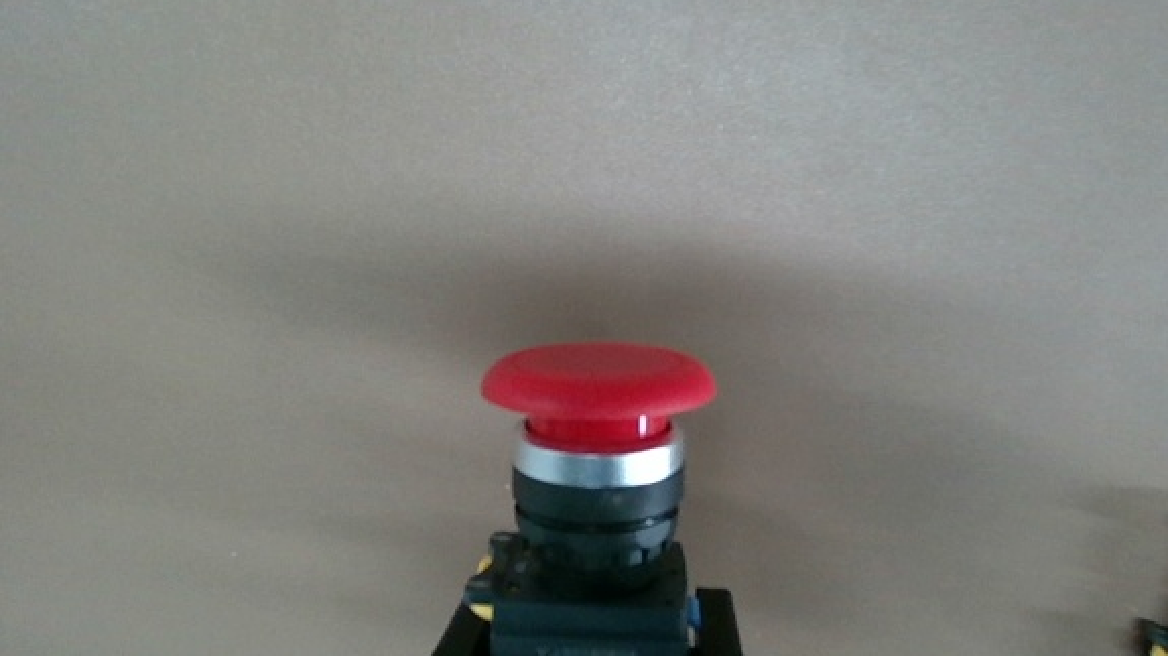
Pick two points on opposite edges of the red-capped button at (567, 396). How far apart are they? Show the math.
Physical size: about 3.9 cm
Endpoints: (486, 396), (711, 396)
Size in the image = 711 - 486 = 225 px
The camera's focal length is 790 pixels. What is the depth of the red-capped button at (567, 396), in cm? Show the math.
Distance = focal length * physical size / size in the image = 790 * 3.9 / 225 = 13.7 cm
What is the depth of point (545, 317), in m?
0.209
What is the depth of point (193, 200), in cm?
20.7
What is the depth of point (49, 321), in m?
0.216
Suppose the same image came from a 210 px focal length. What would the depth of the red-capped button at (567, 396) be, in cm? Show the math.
Distance = focal length * physical size / size in the image = 210 * 3.9 / 225 = 3.6 cm
